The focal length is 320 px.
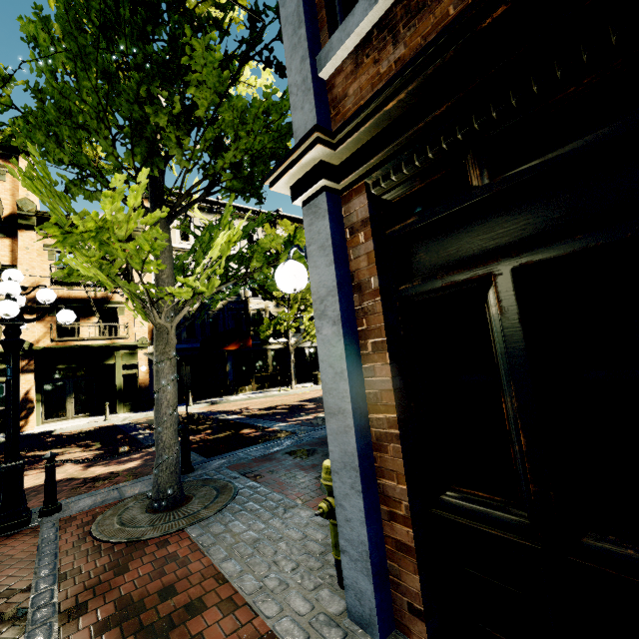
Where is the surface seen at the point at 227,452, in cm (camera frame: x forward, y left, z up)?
(762, 220, -318)

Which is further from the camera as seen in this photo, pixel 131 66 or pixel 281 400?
pixel 281 400

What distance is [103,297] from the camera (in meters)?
18.2

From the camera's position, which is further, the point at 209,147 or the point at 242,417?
the point at 242,417

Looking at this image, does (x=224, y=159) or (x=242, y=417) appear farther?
(x=242, y=417)

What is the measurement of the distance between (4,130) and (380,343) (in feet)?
21.8

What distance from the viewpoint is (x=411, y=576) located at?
6.64 feet

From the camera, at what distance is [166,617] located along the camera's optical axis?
250 centimetres

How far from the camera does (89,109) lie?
410 centimetres

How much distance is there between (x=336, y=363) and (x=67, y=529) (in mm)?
4656

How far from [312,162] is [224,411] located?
14602mm

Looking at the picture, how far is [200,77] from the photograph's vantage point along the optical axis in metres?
3.81

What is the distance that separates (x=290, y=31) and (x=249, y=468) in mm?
6190

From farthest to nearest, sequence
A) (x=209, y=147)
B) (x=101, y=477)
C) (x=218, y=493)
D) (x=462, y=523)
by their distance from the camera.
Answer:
(x=101, y=477), (x=209, y=147), (x=218, y=493), (x=462, y=523)

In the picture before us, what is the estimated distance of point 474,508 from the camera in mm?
1892

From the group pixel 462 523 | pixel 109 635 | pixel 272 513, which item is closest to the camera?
pixel 462 523

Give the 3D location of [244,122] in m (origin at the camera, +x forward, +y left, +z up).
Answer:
(4.61, 1.09, 2.84)

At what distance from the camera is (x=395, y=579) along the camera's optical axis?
212 cm

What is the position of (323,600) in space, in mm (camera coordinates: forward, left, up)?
(2447, -34, -2153)

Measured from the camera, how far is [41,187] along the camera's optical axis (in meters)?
3.11

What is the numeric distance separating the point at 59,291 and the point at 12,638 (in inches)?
745

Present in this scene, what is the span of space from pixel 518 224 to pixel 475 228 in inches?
9.1

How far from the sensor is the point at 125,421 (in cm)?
1552
